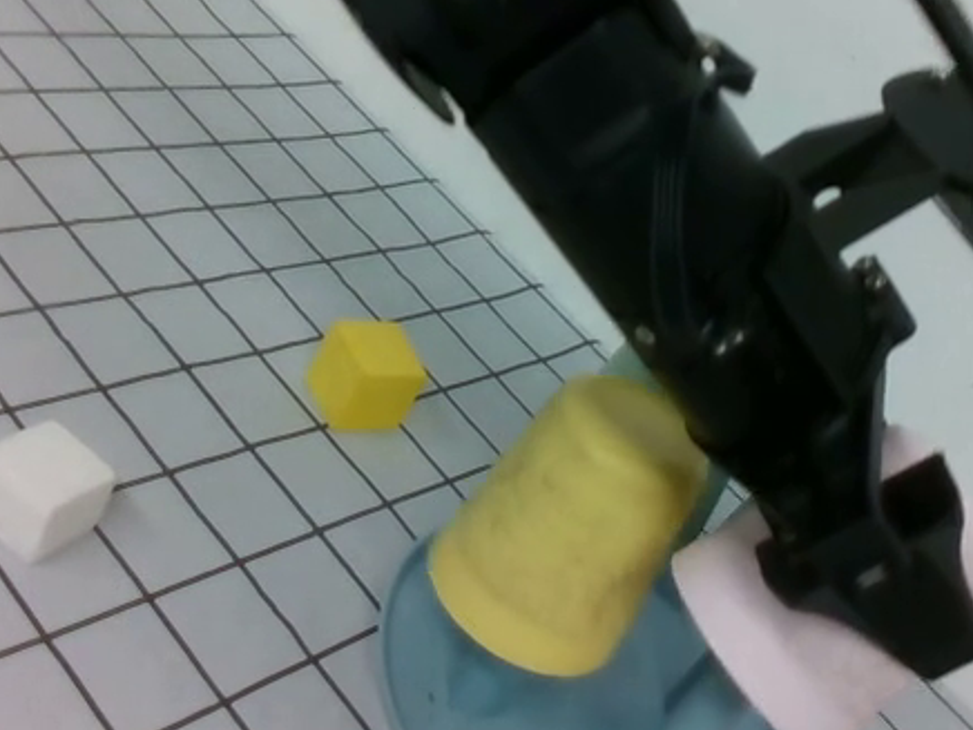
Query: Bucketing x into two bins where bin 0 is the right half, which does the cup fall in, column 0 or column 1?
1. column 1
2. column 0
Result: 2
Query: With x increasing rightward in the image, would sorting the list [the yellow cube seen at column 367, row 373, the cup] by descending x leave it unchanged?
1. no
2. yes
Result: 1
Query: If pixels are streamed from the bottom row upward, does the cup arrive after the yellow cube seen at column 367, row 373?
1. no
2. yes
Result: 1
